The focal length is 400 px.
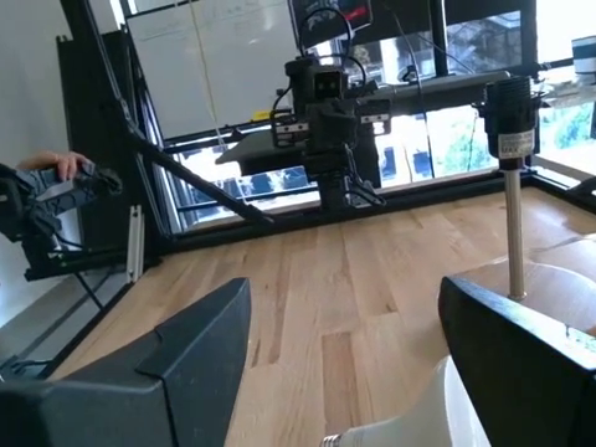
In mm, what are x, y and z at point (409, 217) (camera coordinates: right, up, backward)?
(194, 10, -698)

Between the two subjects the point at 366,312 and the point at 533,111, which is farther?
the point at 366,312

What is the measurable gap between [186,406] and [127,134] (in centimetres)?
72.9

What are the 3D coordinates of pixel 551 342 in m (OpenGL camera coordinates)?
(0.043, -0.020, -0.066)

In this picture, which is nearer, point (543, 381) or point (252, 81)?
point (543, 381)

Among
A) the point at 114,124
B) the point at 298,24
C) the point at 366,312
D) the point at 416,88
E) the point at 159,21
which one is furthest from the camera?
the point at 159,21

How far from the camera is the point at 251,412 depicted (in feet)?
1.110

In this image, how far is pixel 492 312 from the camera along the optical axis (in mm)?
79

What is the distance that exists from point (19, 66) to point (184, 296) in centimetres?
322.2

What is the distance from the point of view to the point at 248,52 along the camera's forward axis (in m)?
2.710

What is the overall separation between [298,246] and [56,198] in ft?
1.650

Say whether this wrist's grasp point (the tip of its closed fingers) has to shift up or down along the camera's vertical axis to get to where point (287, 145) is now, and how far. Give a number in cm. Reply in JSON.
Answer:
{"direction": "up", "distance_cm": 13.0}

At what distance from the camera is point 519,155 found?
305mm

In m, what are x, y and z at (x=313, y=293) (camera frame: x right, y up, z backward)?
(0.020, -0.089, -0.515)

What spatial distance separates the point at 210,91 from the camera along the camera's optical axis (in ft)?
9.202

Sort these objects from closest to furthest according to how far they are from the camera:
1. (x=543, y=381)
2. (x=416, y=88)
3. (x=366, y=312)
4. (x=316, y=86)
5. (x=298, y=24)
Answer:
(x=543, y=381) < (x=366, y=312) < (x=316, y=86) < (x=416, y=88) < (x=298, y=24)

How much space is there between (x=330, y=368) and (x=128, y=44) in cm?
301.0

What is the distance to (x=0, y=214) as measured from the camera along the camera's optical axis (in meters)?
0.759

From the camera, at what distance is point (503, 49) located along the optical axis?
3095 mm

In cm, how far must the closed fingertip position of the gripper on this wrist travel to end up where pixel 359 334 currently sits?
32.0

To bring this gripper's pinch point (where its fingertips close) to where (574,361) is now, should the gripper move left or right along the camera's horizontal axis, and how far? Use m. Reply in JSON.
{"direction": "right", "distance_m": 0.028}

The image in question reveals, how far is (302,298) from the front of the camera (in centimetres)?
50.7

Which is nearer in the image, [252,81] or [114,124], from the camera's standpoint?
[114,124]

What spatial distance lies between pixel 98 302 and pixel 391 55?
288.7 cm

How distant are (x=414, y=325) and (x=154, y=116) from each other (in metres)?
2.885

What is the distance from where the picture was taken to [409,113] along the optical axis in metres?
1.012

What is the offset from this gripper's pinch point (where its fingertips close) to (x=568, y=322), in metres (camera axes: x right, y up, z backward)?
(0.199, -0.059, -0.201)
